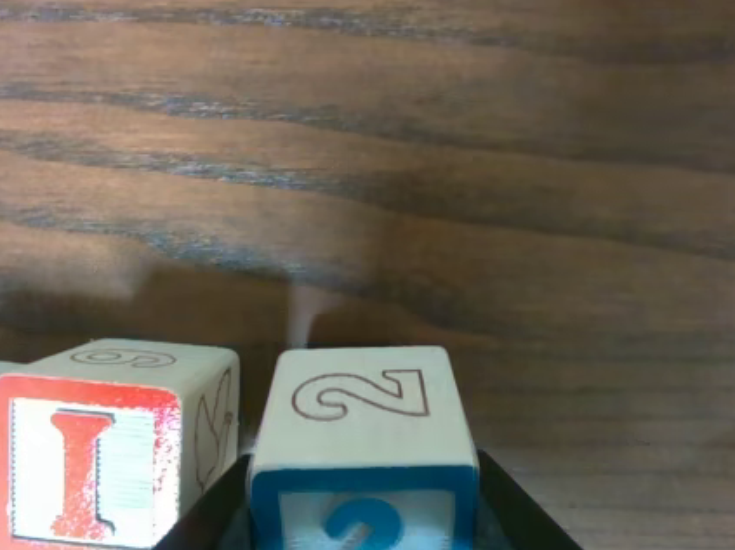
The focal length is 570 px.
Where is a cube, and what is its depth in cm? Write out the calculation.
Location: (364, 469)
Edge pixels: (250, 477), (476, 474)
Size in the image = sqrt((476 - 250)**2 + (477 - 474)**2) = 226 px
True size ~ 3.0 cm
Distance = focal length * true size / size in the image = 570 * 3.0 / 226 = 7.6 cm
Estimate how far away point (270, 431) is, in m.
0.080
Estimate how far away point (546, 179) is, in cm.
10.3
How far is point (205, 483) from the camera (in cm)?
9.5
